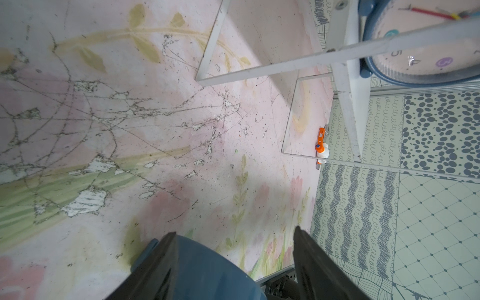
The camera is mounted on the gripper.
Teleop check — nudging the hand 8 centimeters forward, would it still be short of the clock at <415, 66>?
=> Yes.
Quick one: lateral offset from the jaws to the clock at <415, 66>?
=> 18 centimeters to the right.
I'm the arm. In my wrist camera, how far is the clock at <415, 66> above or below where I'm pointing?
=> 8 centimeters up.
